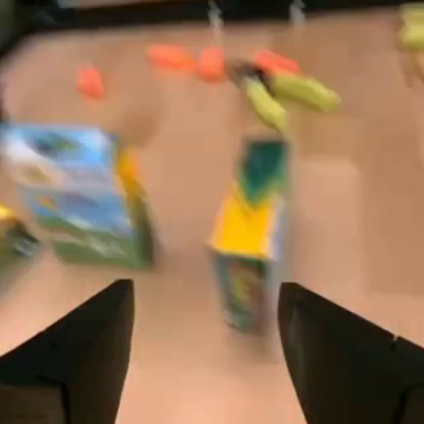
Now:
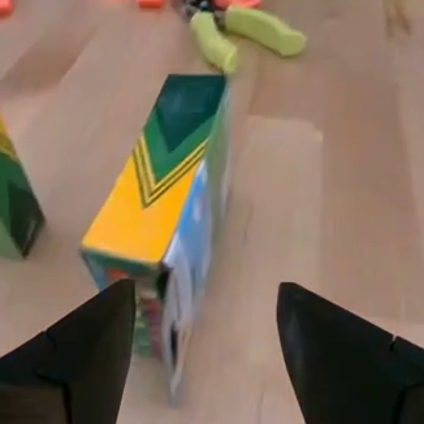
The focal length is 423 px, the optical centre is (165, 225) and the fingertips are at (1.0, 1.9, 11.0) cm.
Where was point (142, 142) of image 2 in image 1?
[236, 184]
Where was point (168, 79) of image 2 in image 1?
[246, 143]
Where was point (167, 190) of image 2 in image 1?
[260, 213]
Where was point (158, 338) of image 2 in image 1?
[259, 309]
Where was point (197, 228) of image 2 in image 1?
[278, 235]
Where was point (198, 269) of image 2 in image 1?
[281, 265]
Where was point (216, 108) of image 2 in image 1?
[283, 161]
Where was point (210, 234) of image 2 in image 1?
[288, 240]
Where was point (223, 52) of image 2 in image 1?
[276, 114]
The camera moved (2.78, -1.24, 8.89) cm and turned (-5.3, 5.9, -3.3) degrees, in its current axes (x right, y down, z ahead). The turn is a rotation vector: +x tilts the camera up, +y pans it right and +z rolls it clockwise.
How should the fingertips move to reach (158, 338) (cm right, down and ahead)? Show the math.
Match in image 1: (259, 309)
Lens distortion: small
Corrected for the turn = (259, 309) rotated by (5.3, -5.9, 3.3) degrees = (209, 272)
Disparity in y = 272 - 338 = -66 px
Pixels from centre = 272 - 225 = 47 px
Depth = (focal length × move down - pixels from centre × move ahead) / disparity = (423 × (-1.24) - 47 × 8.89) / (-66) = (-524.52 - 417.83) / (-66) = -942.35 / (-66) = 14.3 cm
Right of the camera = (x - centre x) × depth / focal length = (158 - 165) × 14.3 / 423 = -0.2 cm
Down from the camera = (y - centre y) × depth / focal length = (338 - 225) × 14.3 / 423 = 3.8 cm
From the fingertips = (right, down, depth) - fingertips = (-0.2, 3.8, 14.3) - (1.0, 1.9, 11.0) = (-1.2, 1.9, 3.3) cm
If I closed now, would that point be between the fingertips? no
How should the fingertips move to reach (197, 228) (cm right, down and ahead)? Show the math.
Match in image 1: (278, 235)
Lens distortion: small
Corrected for the turn = (278, 235) rotated by (5.3, -5.9, 3.3) degrees = (233, 201)
Disparity in x = 233 - 197 = 36 px
Pixels from centre = 233 - 165 = 68 px
Depth = (focal length × move right - pixels from centre × move ahead) / disparity = (423 × 2.78 - 68 × 8.89) / 36 = (1175.94 - 604.52) / 36 = 571.42 / 36 = 15.9 cm
Right of the camera = (x - centre x) × depth / focal length = (197 - 165) × 15.9 / 423 = 1.2 cm
Down from the camera = (y - centre y) × depth / focal length = (228 - 225) × 15.9 / 423 = 0.1 cm
From the fingertips = (right, down, depth) - fingertips = (1.2, 0.1, 15.9) - (1.0, 1.9, 11.0) = (0.2, -1.8, 4.9) cm
If I closed now, would that point be between the fingertips? no
